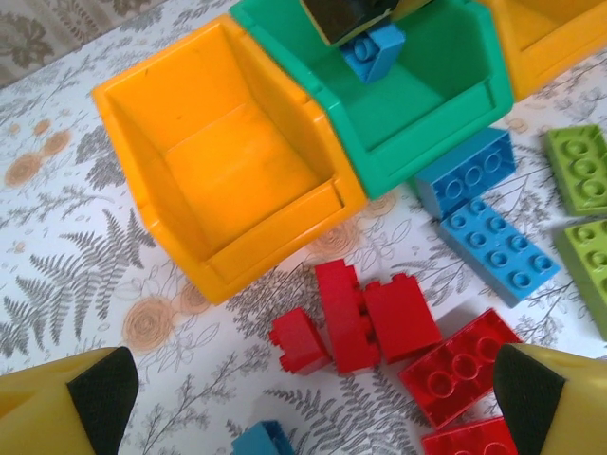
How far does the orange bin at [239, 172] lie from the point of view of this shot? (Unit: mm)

306 mm

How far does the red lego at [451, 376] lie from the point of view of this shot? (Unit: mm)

193 mm

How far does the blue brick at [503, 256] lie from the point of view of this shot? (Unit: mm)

214 mm

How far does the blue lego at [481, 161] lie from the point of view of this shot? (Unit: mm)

239 mm

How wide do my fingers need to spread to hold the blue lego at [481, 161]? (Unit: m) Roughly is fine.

0.04 m

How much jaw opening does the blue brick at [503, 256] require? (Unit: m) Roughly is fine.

0.03 m

